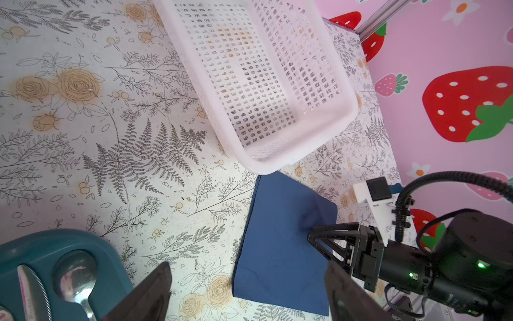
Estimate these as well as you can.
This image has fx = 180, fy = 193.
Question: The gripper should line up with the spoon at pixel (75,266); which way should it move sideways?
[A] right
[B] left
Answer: [B]

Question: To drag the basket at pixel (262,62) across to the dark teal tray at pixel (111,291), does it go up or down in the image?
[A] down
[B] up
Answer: [A]

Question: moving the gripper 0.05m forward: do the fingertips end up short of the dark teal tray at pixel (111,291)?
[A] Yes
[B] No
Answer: [A]

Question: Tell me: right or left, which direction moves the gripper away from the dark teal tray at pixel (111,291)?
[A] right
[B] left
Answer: [A]

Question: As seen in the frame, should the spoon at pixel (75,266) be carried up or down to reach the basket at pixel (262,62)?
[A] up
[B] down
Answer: [A]

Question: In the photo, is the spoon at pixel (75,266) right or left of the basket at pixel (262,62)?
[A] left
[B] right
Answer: [A]

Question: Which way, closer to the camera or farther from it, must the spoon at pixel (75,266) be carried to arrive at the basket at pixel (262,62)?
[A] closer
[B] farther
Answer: [B]

